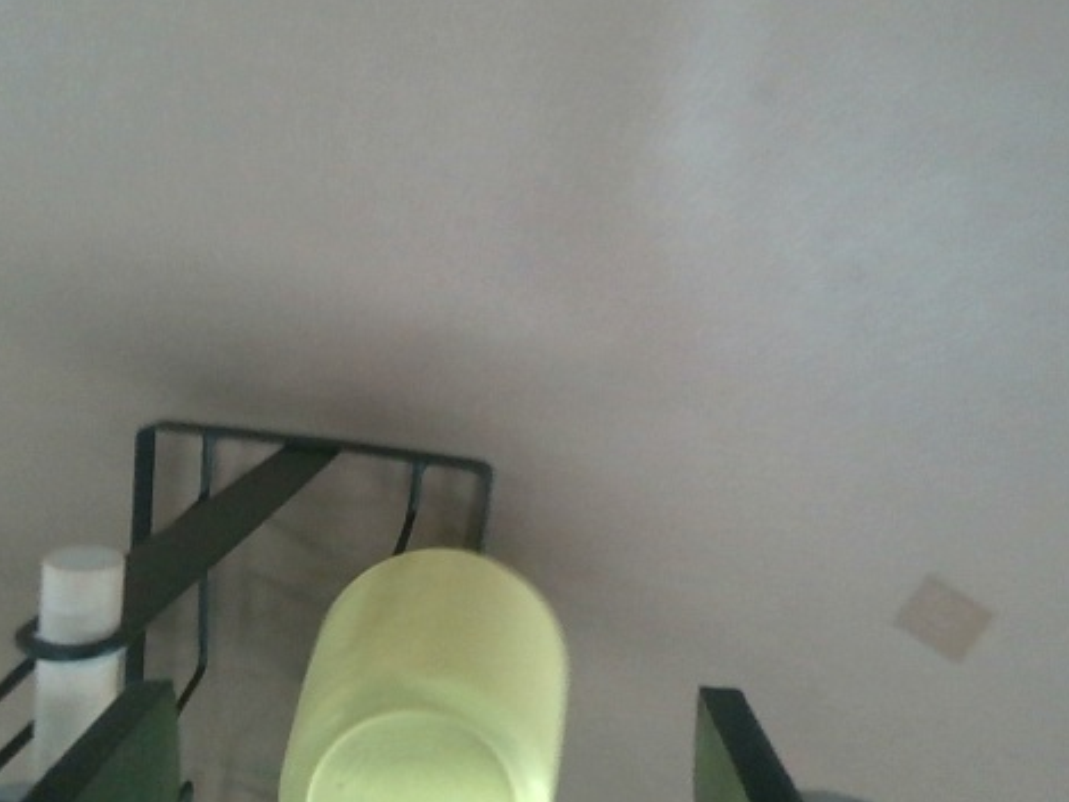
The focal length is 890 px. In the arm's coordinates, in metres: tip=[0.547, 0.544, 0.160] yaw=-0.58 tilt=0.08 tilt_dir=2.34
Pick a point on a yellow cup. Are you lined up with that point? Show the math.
Yellow cup: at (427, 737)
Where the gripper would land: (484, 579)
Offset right in the picture ≈ -0.007 m
Offset up in the picture ≈ -0.018 m
Picture right, in the arm's axes = (cos(yaw), sin(yaw)) = (cos(-0.58), sin(-0.58)) = (0.836, -0.548)
Picture up, in the arm's axes = (-sin(yaw), cos(yaw)) = (0.548, 0.836)
Move = offset right × picture right + offset up × picture up = -0.007 × (0.836, -0.548) + (-0.018) × (0.548, 0.836) = (-0.016, -0.011) m
Goal = tip + move = (0.547, 0.544) + (-0.016, -0.011) = (0.531, 0.533) m
Distance to move = √((-0.016)² + (-0.011)²) = 0.019 m
Lined up (within 0.02 m)? 0.019 < 0.02, so yes
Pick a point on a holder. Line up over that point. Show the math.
Holder: at (260, 497)
Where the gripper would land: (484, 579)
Offset right in the picture ≈ -0.075 m
Offset up in the picture ≈ 0.013 m
Picture right, in the arm's axes = (cos(yaw), sin(yaw)) = (cos(-0.58), sin(-0.58)) = (0.836, -0.548)
Picture up, in the arm's axes = (-sin(yaw), cos(yaw)) = (0.548, 0.836)
Move = offset right × picture right + offset up × picture up = -0.075 × (0.836, -0.548) + 0.013 × (0.548, 0.836) = (-0.056, 0.052) m
Goal = tip + move = (0.547, 0.544) + (-0.056, 0.052) = (0.491, 0.596) m
Distance to move = √((-0.056)² + 0.052²) = 0.076 m
Already lined up (within 0.02 m)? 0.076 ≥ 0.02, so no
